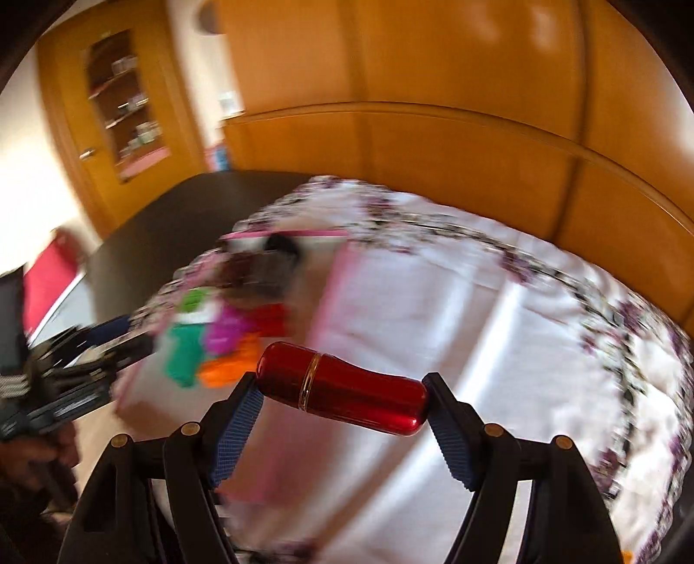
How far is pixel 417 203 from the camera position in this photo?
0.406 m

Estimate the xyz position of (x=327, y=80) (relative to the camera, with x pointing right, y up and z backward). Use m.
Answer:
(-0.026, 0.424, -0.377)

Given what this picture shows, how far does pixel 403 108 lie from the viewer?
35.4cm

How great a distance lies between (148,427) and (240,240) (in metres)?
0.274

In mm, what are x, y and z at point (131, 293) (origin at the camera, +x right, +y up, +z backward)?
(-377, 17, -370)

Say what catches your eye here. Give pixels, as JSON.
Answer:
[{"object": "gold band", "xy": [310, 382]}, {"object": "box", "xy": [327, 279]}]

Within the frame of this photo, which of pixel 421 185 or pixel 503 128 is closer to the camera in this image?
pixel 503 128

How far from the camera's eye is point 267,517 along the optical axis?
0.146 metres

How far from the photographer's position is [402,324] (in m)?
0.254

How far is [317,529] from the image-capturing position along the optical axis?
13.9 cm

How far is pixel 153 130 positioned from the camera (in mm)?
1621

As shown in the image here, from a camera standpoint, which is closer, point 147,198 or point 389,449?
point 389,449

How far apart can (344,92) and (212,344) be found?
0.475m

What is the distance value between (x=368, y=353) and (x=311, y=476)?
0.388 feet

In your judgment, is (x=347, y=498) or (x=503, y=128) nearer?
(x=347, y=498)

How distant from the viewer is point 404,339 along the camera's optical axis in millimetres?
244

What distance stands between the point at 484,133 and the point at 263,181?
49.8cm

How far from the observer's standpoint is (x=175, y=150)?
1.382 metres
